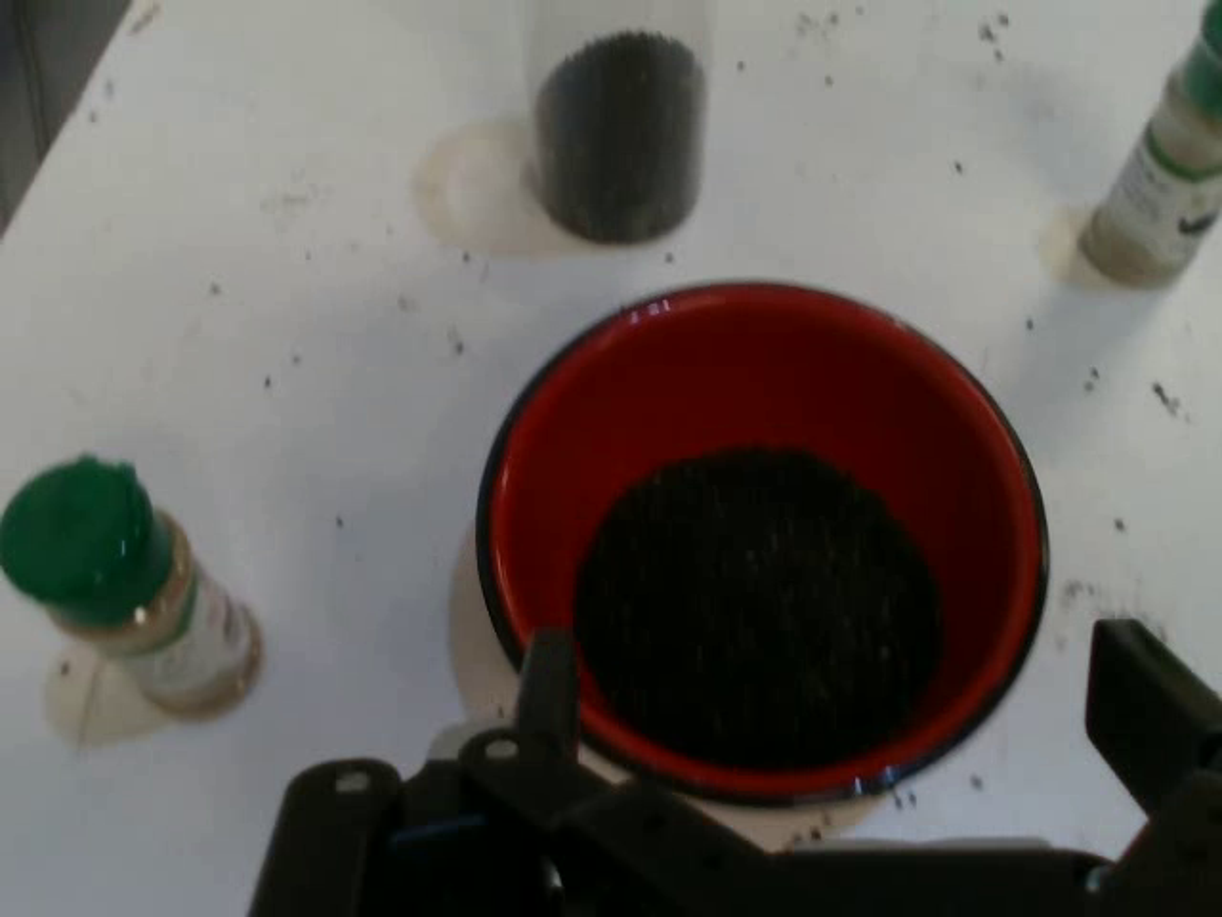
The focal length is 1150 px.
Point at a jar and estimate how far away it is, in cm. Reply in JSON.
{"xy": [617, 71], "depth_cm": 36.2}
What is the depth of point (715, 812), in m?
0.344
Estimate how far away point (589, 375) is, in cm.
34.9
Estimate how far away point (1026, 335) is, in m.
0.415
